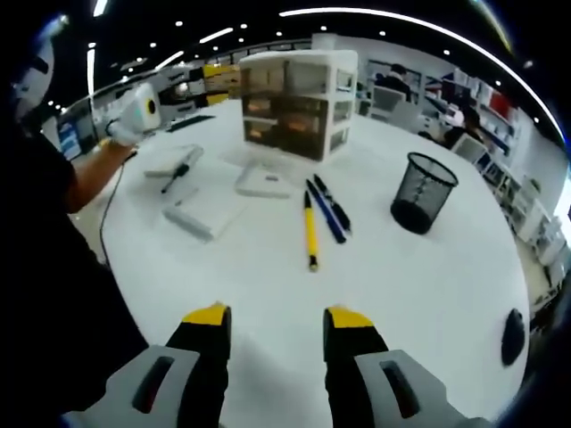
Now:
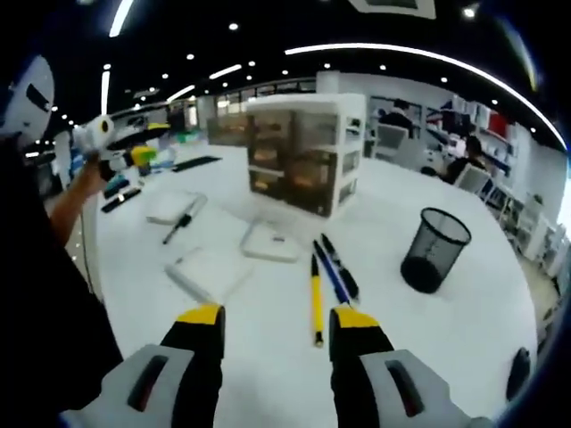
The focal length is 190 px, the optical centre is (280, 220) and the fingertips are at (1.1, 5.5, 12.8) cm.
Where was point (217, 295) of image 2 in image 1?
[215, 228]
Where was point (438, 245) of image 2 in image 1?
[426, 184]
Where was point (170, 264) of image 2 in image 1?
[169, 206]
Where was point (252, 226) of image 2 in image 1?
[247, 170]
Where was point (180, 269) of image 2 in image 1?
[179, 209]
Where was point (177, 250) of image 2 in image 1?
[176, 196]
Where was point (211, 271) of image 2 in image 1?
[209, 209]
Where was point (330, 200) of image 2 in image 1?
[322, 144]
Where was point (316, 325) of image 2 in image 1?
[309, 249]
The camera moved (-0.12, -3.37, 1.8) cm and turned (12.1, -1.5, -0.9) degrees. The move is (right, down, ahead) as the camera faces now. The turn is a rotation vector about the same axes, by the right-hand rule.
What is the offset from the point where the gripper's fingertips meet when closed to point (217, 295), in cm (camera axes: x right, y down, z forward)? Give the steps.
In image 1: (215, 228)
Lens distortion: too large to triangulate
Depth by eye ≈ 21.3 cm
Right of the camera ≈ -7.8 cm
Down from the camera ≈ 9.3 cm
Offset = (right, down, depth) - fingertips = (-7.8, 9.3, 21.3) - (1.1, 5.5, 12.8) = (-8.9, 3.8, 8.5) cm
Is that point where the fingertips would close? no
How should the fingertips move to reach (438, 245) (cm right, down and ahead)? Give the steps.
In image 1: (426, 184)
Lens distortion: too large to triangulate
Depth by eye ≈ 16.9 cm
Right of the camera ≈ 19.2 cm
Down from the camera ≈ 3.0 cm
Offset = (right, down, depth) - fingertips = (19.2, 3.0, 16.9) - (1.1, 5.5, 12.8) = (18.1, -2.5, 4.1) cm
Is that point where the fingertips would close? no
